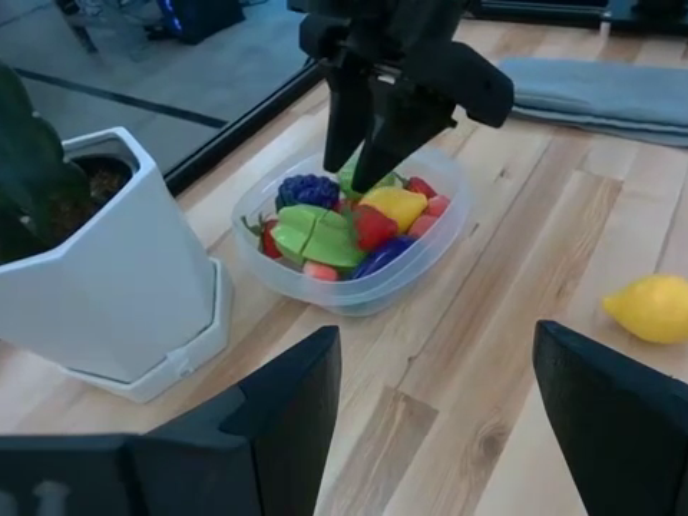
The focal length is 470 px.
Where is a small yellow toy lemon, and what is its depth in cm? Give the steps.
Pixel: (662, 308)
Edges: (636, 336), (683, 280)
Apparent span = sqrt((683 - 636)**2 + (336 - 280)**2) = 73 px
Actual span ~ 4.5 cm
Distance = focal length * actual span / apparent span = 470 * 4.5 / 73 = 29.0 cm
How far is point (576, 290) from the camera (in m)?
0.337
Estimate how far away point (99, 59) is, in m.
3.196
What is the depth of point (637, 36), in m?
0.575
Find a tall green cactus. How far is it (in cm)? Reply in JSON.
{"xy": [3, 177], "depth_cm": 23.2}
